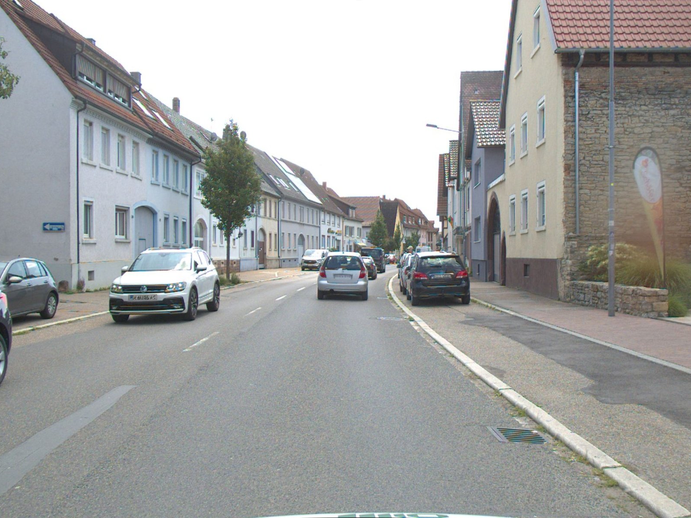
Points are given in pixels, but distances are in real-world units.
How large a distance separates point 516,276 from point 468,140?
14779 mm

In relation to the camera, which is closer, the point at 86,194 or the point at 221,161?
the point at 86,194

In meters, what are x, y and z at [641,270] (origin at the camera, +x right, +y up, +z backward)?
(6.92, -0.24, -16.17)

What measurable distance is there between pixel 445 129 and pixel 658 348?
31155 millimetres

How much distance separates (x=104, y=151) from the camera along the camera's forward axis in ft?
93.7

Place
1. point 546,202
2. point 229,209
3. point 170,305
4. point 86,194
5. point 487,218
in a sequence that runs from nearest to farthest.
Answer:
1. point 170,305
2. point 546,202
3. point 86,194
4. point 487,218
5. point 229,209

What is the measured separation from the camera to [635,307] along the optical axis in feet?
50.0

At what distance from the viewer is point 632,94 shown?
2026 cm

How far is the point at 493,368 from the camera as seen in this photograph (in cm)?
965

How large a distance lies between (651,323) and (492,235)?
832 inches

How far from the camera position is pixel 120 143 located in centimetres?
3037

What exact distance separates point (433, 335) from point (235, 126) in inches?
1056

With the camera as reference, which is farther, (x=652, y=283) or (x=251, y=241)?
(x=251, y=241)

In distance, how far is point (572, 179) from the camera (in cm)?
2035

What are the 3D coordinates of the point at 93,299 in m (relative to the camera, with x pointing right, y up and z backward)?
(-8.48, -1.30, -23.60)

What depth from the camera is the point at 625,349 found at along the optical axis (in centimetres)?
1045

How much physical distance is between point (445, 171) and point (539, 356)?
52.4 m

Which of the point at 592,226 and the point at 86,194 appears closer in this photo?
the point at 592,226

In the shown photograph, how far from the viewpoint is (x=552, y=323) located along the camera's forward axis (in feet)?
47.6

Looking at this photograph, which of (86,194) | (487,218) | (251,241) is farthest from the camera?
(251,241)

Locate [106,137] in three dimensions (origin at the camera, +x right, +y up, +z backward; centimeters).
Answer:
(-981, 477, -2873)

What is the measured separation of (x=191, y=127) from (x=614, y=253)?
46.7 meters

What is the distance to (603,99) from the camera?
20.3 m
